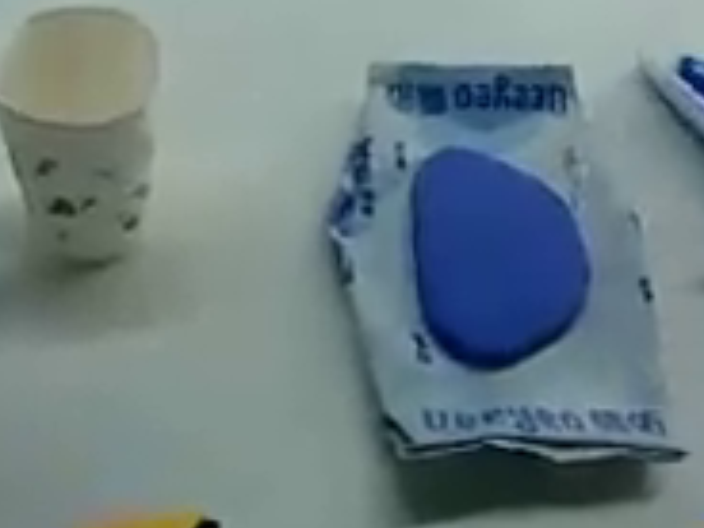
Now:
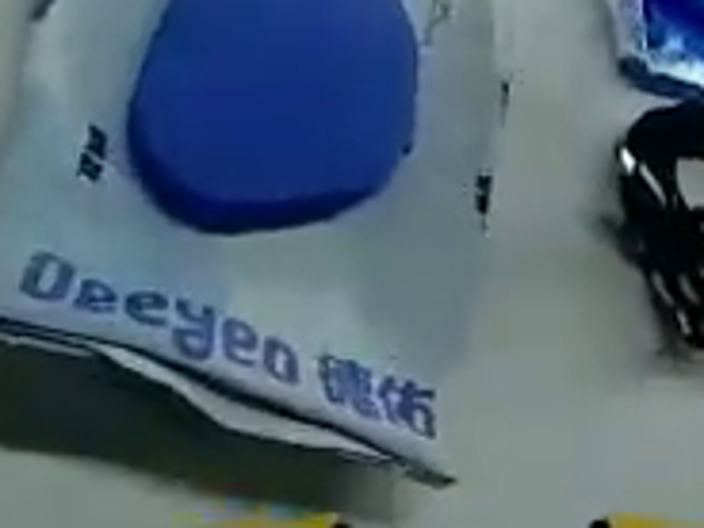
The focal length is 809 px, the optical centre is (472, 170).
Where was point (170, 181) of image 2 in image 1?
[469, 349]
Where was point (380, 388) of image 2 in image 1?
[628, 418]
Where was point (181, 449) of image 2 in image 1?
[532, 487]
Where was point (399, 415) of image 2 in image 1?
[643, 428]
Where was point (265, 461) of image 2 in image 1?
[578, 476]
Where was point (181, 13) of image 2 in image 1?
[428, 247]
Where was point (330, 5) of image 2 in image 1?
[509, 207]
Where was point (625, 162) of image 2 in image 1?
out of view
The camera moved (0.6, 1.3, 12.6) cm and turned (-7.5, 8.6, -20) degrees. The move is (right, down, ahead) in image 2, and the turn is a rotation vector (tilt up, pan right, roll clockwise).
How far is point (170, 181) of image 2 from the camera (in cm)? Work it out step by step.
Same point in image 1: (469, 349)
Lens distortion: too large to triangulate
Depth by eye ~ 16.8 cm
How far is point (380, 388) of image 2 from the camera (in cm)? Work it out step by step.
Same point in image 1: (628, 418)
Lens distortion: too large to triangulate
Depth by eye ~ 16.5 cm
